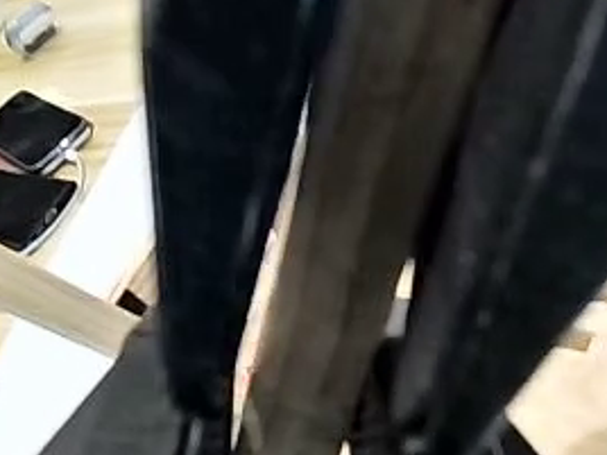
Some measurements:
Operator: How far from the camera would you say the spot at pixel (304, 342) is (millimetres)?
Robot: Around 71 mm.
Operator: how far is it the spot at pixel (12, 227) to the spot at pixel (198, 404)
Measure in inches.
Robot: That's roughly 24 in.
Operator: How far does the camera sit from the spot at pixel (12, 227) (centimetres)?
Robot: The depth is 61 cm.
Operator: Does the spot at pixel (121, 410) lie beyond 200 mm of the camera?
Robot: no
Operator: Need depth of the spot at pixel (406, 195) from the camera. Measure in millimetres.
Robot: Estimated at 63 mm.
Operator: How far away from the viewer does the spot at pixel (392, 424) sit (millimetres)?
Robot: Maybe 66 mm.
